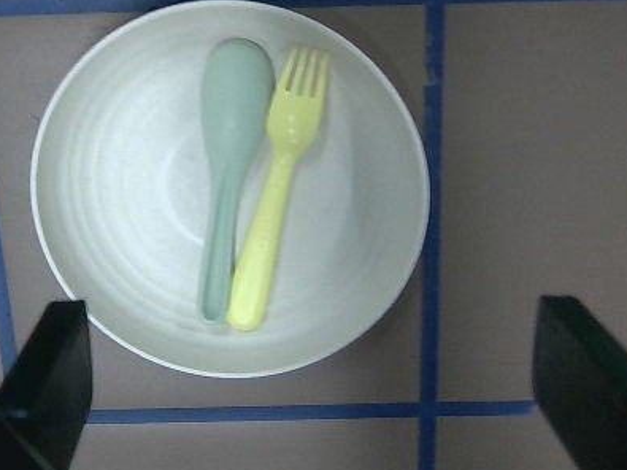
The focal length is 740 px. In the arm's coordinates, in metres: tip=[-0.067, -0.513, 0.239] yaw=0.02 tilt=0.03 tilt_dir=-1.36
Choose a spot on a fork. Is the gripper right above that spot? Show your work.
Fork: pixel (292, 121)
Going straight down, the gripper lands at: (287, 111)
Offset right in the picture ≈ 0.003 m
Offset up in the picture ≈ -0.005 m
Picture right, in the arm's axes = (cos(yaw), sin(yaw)) = (cos(0.02), sin(0.02)) = (1.000, 0.020)
Picture up, in the arm's axes = (-sin(yaw), cos(yaw)) = (-0.020, 1.000)
Move = offset right · picture right + offset up · picture up = 0.003 · (1.000, 0.020) + (-0.005) · (-0.020, 1.000) = (0.003, -0.005) m
New position = tip + move = (-0.067, -0.513) + (0.003, -0.005) = (-0.064, -0.518) m
Distance to move = √(0.003² + (-0.005)²) = 0.006 m
Lined up (within 0.02 m)? 0.006 < 0.02, so yes
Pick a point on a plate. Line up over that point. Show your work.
Plate: pixel (119, 173)
Going straight down, the gripper lands at: (287, 111)
Offset right in the picture ≈ -0.088 m
Offset up in the picture ≈ -0.035 m
Picture right, in the arm's axes = (cos(yaw), sin(yaw)) = (cos(0.02), sin(0.02)) = (1.000, 0.020)
Picture up, in the arm's axes = (-sin(yaw), cos(yaw)) = (-0.020, 1.000)
Move = offset right · picture right + offset up · picture up = -0.088 · (1.000, 0.020) + (-0.035) · (-0.020, 1.000) = (-0.087, -0.037) m
New position = tip + move = (-0.067, -0.513) + (-0.087, -0.037) = (-0.154, -0.550) m
Distance to move = √((-0.087)² + (-0.037)²) = 0.095 m
Lined up already (within 0.02 m)? 0.095 ≥ 0.02, so no
